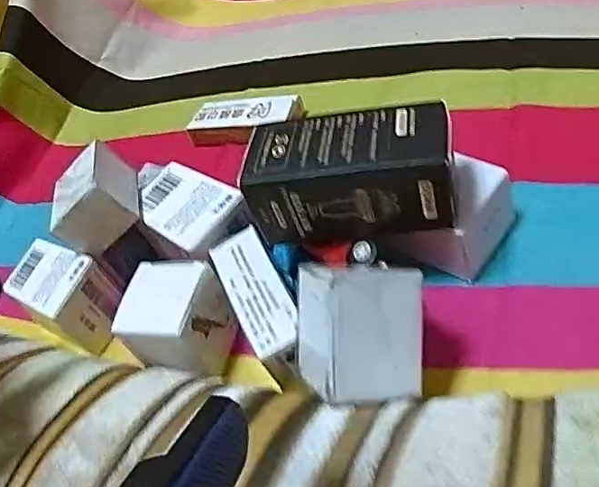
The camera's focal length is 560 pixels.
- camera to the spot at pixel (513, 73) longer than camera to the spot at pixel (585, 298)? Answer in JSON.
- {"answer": true}
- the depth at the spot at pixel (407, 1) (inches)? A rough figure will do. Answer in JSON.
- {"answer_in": 17}
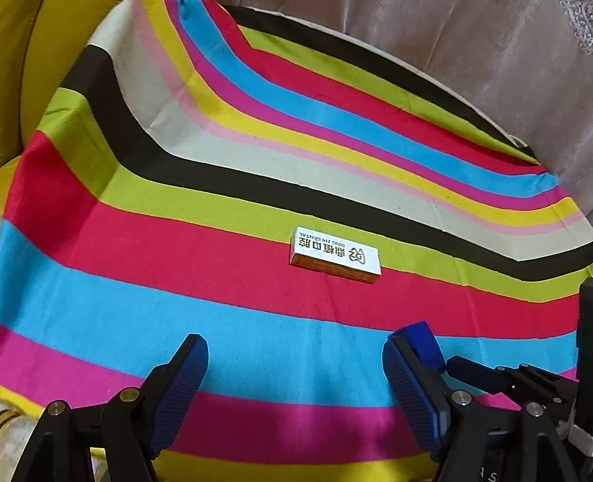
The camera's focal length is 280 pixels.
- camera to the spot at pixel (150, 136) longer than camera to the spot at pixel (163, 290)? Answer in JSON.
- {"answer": true}
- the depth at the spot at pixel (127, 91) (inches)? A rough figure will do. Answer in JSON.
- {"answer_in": 8}
